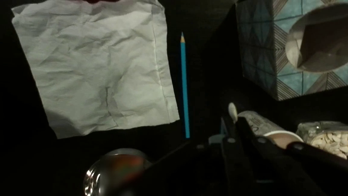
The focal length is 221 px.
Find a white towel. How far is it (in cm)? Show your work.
Location: (93, 69)
Endpoints: (31, 72), (166, 54)
Size in pixels = √((166 − 31)² + (72 − 54)²) = 136 px
Actual size ≈ 20.1 cm
Depth = focal length × actual size ÷ size in pixels = 221 × 20.1 ÷ 136 = 32.7 cm
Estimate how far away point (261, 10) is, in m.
0.236
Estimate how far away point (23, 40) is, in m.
0.310
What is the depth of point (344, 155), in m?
0.407
